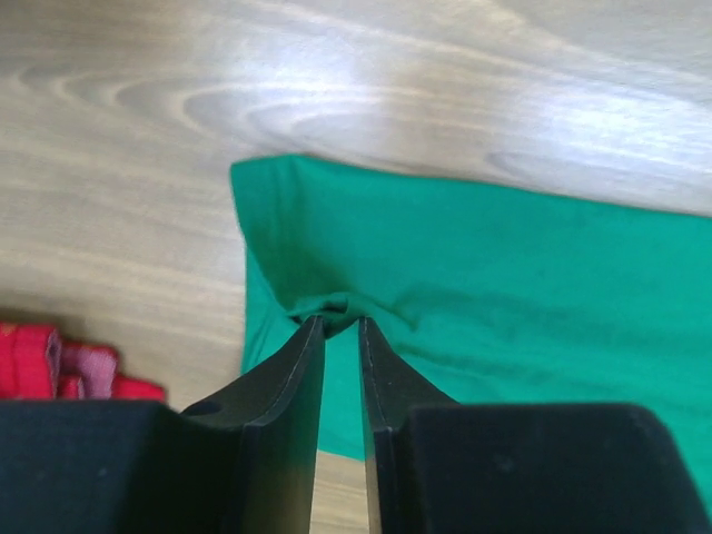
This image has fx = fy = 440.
(1) Range to the point at (x=638, y=29)? Reply in plain English.
Solution: Along the camera's viewing axis, the point at (x=638, y=29) is 18.7 cm out.
(2) Quick one: depth of the point at (x=241, y=31)? Reply in plain English.
Solution: The distance from the camera to the point at (x=241, y=31) is 20.3 cm.
(3) Which is the far one, the point at (x=27, y=358) or the point at (x=607, y=134)? Reply in plain English.
Solution: Comparing the point at (x=607, y=134) and the point at (x=27, y=358), the more distant object is the point at (x=27, y=358).
